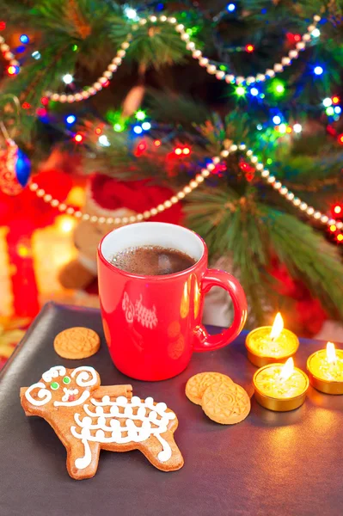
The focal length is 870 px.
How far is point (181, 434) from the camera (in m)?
0.578
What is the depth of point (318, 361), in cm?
62.5
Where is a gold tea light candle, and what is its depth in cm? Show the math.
Position in the image: (271, 343)
Edge pixels: (248, 353), (295, 334)
Span in pixels = sqrt((295 - 248)**2 + (353 - 334)**2) = 51 px
Actual span ~ 3.7 cm
Depth = focal length * actual span / span in pixels = 870 * 3.7 / 51 = 63.1 cm
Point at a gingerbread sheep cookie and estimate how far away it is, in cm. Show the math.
Position in the image: (101, 419)
Edge pixels: (21, 390), (180, 453)
Span in pixels = sqrt((180 - 21)**2 + (453 - 390)**2) = 171 px
Actual span ~ 11.3 cm
Depth = focal length * actual span / span in pixels = 870 * 11.3 / 171 = 57.5 cm
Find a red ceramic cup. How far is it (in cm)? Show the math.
Position in the image: (160, 303)
Edge pixels: (151, 222), (168, 377)
Span in pixels = sqrt((168 - 151)**2 + (377 - 222)**2) = 156 px
Actual span ~ 10.8 cm
Depth = focal length * actual span / span in pixels = 870 * 10.8 / 156 = 60.2 cm
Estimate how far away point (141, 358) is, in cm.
60.9
